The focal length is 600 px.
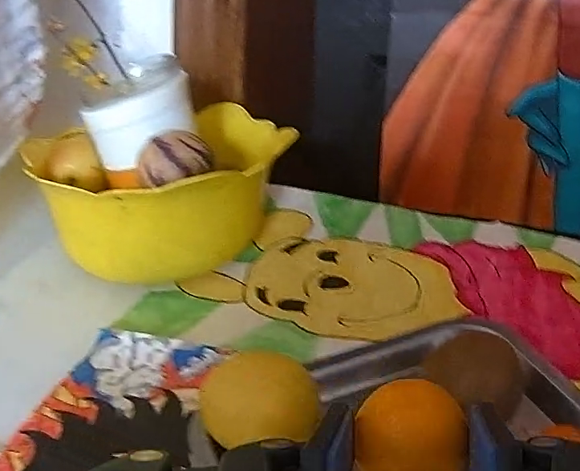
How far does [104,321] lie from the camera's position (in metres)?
0.41

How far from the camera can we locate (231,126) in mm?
543

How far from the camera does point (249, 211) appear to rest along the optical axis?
0.45 metres

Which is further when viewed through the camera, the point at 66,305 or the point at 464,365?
the point at 66,305

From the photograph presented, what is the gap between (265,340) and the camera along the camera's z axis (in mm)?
387

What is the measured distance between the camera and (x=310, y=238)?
0.52m

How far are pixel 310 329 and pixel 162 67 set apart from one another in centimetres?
21.5

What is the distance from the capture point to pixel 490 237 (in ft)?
1.69

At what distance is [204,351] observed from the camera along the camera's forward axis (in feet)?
1.22

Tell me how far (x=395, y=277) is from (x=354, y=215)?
4.02 inches

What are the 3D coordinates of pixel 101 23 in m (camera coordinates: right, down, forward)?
(-0.195, -0.210, 0.550)

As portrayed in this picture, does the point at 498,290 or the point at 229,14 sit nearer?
the point at 498,290

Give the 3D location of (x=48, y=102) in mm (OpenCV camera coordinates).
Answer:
(-209, -113, 470)

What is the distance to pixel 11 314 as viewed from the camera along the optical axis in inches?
16.49

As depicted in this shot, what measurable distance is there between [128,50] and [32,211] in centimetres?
20.0

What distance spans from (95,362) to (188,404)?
0.260 feet

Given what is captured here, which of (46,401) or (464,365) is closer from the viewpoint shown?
(464,365)
